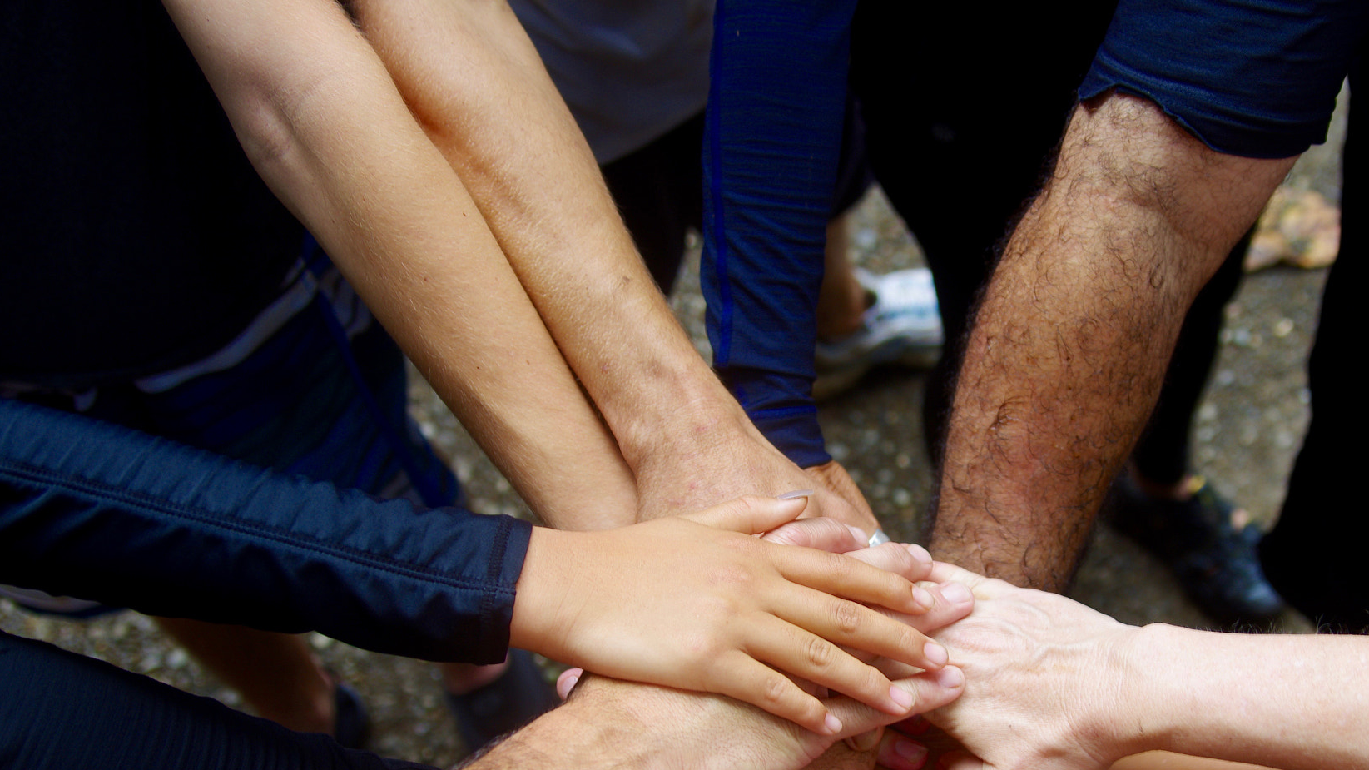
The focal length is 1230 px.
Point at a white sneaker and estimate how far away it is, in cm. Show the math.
Pixel: (885, 330)
Opposite edges: (815, 394), (933, 288)
Size in the image = √((933 - 815)² + (394 - 288)²) = 159 px
Physical size ≈ 15.0 cm
Depth = focal length · physical size / size in the image = 1230 · 15.0 / 159 = 116.0 cm
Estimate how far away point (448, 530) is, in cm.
54.8
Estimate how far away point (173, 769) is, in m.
0.555
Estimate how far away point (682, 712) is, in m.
0.563
